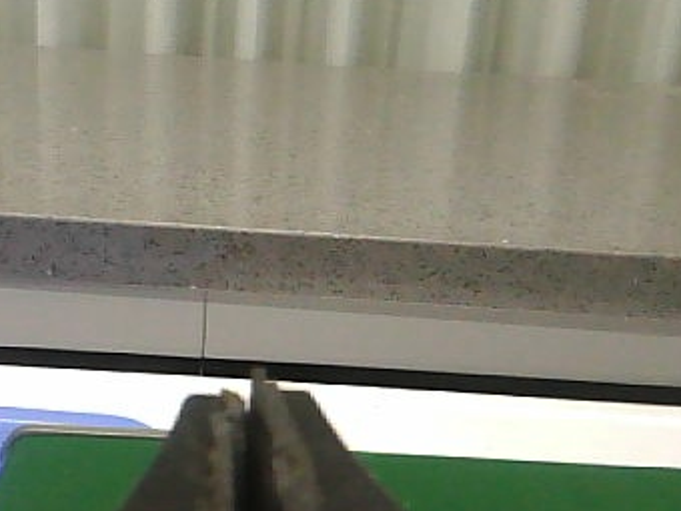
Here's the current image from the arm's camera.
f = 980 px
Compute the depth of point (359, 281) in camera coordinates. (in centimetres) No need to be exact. 56 cm
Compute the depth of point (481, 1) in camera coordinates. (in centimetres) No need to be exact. 106 cm
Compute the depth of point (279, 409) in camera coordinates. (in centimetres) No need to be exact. 11 cm
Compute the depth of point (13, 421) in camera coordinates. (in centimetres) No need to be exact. 45 cm
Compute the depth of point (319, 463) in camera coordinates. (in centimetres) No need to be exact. 10 cm
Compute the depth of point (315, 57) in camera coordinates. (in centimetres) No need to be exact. 109 cm
